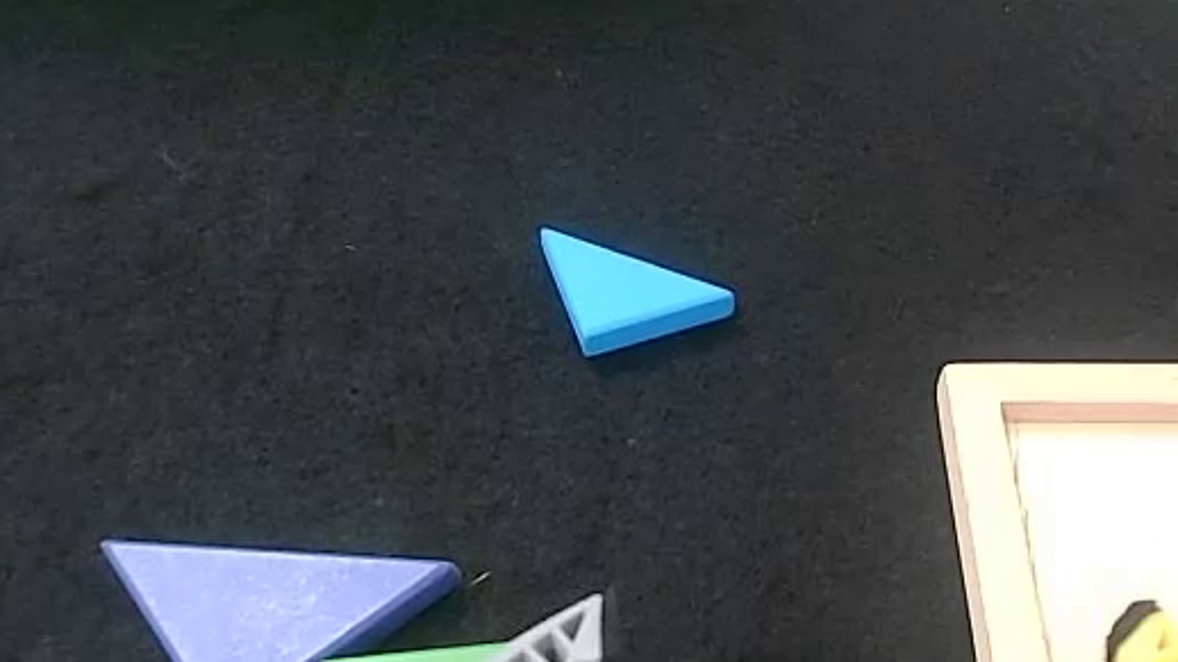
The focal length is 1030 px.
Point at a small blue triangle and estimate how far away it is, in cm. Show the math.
Location: (631, 299)
Edge pixels: (609, 354), (641, 259)
Span in pixels = sqrt((641 - 609)**2 + (354 - 259)**2) = 100 px
Physical span ~ 2.2 cm
Depth = focal length * physical span / span in pixels = 1030 * 2.2 / 100 = 22.7 cm
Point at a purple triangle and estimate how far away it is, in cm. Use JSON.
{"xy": [271, 613], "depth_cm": 18.1}
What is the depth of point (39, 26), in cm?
28.3
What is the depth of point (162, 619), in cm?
18.1
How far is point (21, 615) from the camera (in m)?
0.19
